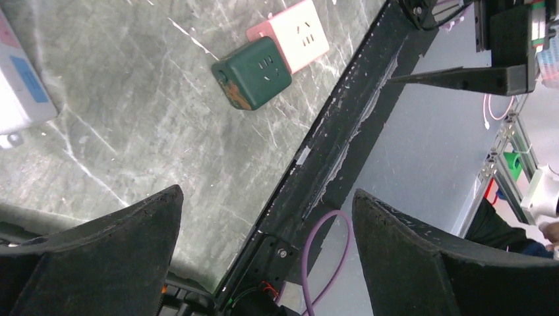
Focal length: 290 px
Give the power strip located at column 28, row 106's location relative to the fingertip point as (x, y, z) in cm; axes follow the camera with x right, y up, z backward.

-16.1, 5.3, -3.9

